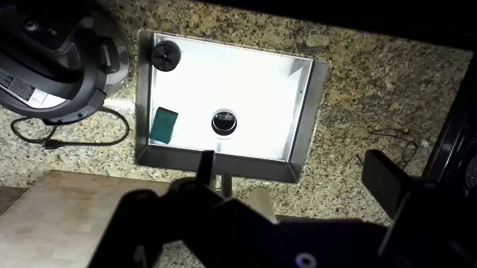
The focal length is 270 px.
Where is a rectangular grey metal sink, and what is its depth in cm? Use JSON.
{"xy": [308, 112], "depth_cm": 87.9}
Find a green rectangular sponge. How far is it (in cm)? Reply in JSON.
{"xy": [164, 125], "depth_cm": 94.6}
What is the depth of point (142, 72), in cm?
79.1
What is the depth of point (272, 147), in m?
1.008
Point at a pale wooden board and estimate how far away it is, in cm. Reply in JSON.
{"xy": [56, 223], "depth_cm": 65.9}
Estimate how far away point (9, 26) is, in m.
0.461
